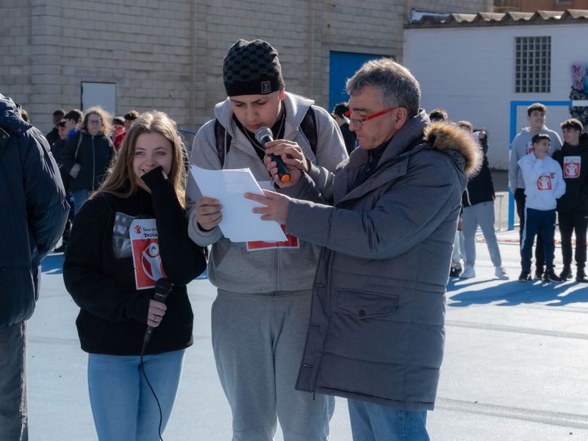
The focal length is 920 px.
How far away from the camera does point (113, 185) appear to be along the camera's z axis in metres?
3.65

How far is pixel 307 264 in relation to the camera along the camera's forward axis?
349 centimetres

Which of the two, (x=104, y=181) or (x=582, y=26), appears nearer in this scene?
(x=104, y=181)

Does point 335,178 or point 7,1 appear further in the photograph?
point 7,1

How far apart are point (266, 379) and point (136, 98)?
2211 centimetres

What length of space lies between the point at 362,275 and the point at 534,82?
28384mm

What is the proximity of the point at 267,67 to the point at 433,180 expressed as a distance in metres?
0.78

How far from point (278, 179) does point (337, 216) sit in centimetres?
28

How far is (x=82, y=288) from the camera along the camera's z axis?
3525 mm

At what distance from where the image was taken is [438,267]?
3141 millimetres

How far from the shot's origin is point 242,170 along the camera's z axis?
3140 millimetres

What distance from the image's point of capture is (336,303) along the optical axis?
10.4 ft

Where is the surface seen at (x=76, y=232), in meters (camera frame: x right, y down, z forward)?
(-0.84, 0.05, 3.58)

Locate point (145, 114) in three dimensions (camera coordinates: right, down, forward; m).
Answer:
(-0.59, -0.43, 3.70)

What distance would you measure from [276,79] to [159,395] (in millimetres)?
1315

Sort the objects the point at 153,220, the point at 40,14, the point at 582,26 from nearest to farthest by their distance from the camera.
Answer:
the point at 153,220
the point at 40,14
the point at 582,26

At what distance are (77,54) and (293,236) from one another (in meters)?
21.2

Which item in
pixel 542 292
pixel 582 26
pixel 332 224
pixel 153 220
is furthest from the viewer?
pixel 582 26

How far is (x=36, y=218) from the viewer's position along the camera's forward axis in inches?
154

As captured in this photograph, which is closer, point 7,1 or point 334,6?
point 7,1

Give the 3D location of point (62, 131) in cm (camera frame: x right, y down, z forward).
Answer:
(-358, -138, 1427)

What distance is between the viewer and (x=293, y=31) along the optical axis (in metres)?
28.8

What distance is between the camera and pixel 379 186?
3.14 m
